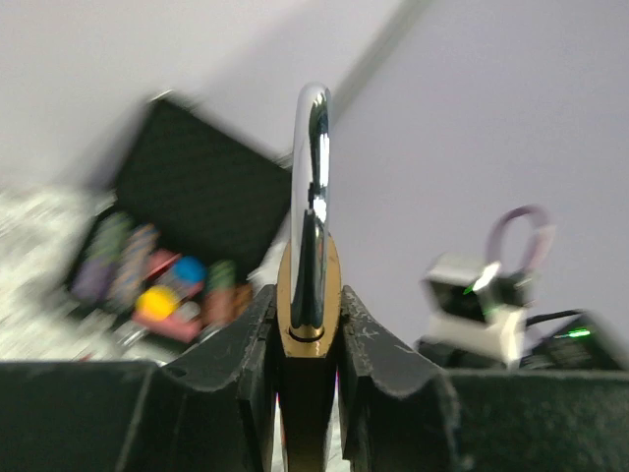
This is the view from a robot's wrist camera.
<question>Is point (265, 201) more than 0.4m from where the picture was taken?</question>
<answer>yes</answer>
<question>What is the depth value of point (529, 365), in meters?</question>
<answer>0.299</answer>
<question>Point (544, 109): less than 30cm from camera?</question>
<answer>no</answer>
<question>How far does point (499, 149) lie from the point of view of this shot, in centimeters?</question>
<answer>77.6</answer>
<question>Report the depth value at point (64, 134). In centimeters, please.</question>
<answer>64.4</answer>
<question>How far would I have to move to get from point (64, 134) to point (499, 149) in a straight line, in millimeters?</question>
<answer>736</answer>
